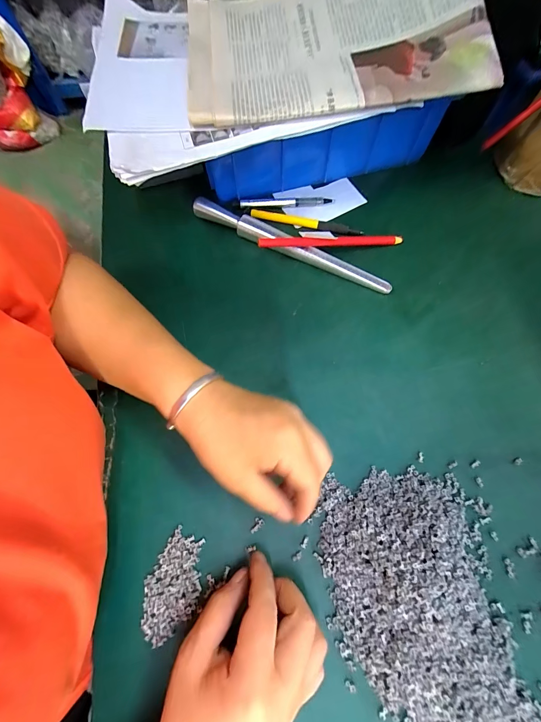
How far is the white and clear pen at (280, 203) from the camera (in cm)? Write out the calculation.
Edges: (239, 204), (332, 200)
True size across the line of sight ~ 11.3 cm
Size in pixels = sqrt((332 - 239)**2 + (204 - 200)**2) = 93 px
Focal length ~ 300 px
Depth = focal length * true size / size in pixels = 300 * 11.3 / 93 = 36.5 cm
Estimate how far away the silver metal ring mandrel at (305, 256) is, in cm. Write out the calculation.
Edges: (192, 203), (392, 290)
True size across the line of sight ~ 24.5 cm
Size in pixels = sqrt((392 - 192)**2 + (290 - 203)**2) = 218 px
Depth = focal length * true size / size in pixels = 300 * 24.5 / 218 = 33.7 cm
